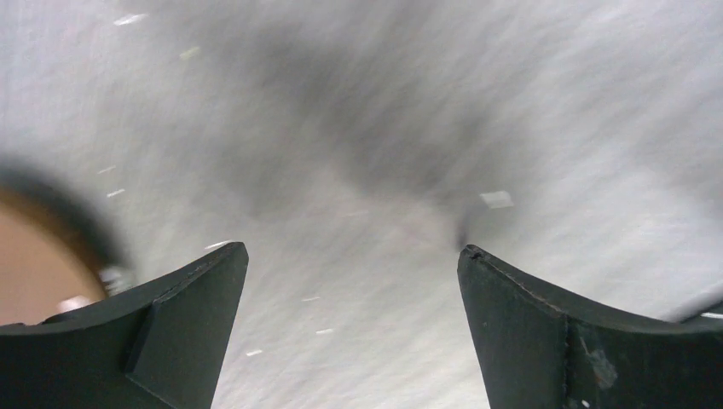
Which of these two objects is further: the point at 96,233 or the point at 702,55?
the point at 96,233

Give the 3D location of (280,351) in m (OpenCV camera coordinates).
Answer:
(-0.043, 0.080, 0.207)

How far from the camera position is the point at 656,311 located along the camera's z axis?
154mm

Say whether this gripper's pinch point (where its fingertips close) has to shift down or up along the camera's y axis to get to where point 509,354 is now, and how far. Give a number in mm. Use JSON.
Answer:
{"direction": "down", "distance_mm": 22}

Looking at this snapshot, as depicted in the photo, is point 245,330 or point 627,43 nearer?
point 627,43

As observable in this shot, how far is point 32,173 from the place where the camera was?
6.59 inches

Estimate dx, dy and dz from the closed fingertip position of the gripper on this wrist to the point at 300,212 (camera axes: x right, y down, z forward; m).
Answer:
(-0.021, -0.017, 0.007)

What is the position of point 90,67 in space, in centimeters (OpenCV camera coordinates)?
(-10.0, -5.3, 13.7)

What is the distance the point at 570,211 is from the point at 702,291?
0.067 meters

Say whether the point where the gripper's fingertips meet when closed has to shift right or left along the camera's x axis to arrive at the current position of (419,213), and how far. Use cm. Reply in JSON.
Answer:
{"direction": "right", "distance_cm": 2.8}

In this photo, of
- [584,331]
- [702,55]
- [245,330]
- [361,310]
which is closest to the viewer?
[584,331]

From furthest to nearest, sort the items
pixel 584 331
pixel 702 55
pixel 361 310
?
pixel 361 310 > pixel 702 55 > pixel 584 331

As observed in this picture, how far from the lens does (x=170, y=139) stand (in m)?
0.148

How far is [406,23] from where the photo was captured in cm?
11.5

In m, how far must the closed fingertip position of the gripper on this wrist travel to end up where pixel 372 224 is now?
0.016

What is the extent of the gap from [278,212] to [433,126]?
0.242 ft

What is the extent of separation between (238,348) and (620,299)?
19.2 cm

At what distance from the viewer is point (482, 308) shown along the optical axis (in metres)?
0.123

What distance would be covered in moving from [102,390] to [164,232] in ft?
0.388

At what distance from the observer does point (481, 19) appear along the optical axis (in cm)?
11.1

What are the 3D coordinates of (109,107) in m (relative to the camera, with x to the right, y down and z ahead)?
(-0.098, -0.040, 0.145)

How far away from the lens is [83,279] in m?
0.159

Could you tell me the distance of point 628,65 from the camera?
0.365ft

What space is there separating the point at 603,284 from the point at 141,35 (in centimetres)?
20.2

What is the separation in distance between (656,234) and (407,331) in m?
0.111

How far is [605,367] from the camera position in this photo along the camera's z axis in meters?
0.063
